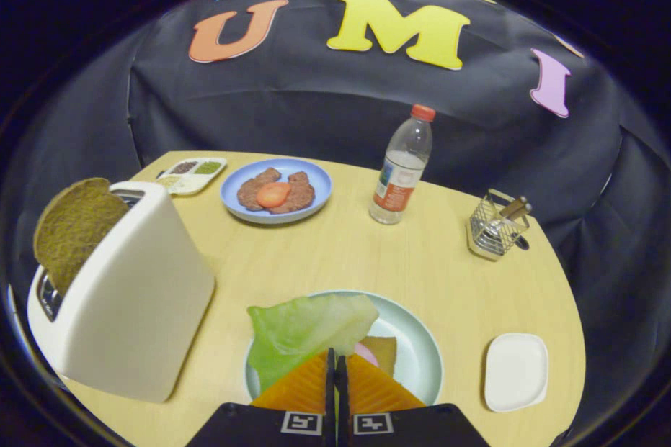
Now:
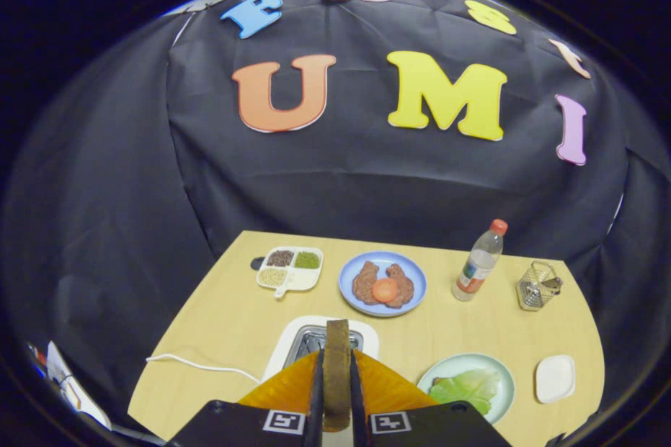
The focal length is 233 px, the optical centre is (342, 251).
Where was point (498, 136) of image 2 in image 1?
[455, 66]
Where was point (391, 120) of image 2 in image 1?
[330, 44]
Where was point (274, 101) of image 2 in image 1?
[221, 38]
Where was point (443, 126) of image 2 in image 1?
[389, 50]
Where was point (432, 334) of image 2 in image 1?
[321, 254]
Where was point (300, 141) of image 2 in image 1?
[237, 67]
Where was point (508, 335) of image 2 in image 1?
[446, 278]
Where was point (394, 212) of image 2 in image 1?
[325, 133]
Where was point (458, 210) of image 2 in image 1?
hidden
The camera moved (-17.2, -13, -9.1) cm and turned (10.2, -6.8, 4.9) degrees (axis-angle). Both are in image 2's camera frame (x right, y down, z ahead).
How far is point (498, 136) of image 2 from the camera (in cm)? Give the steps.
Same point in image 1: (455, 66)
Lens distortion: too large to triangulate
Depth by eye: about 49.2 cm
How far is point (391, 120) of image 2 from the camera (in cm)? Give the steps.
Same point in image 1: (330, 44)
Lens distortion: too large to triangulate
Depth by eye: about 54.4 cm
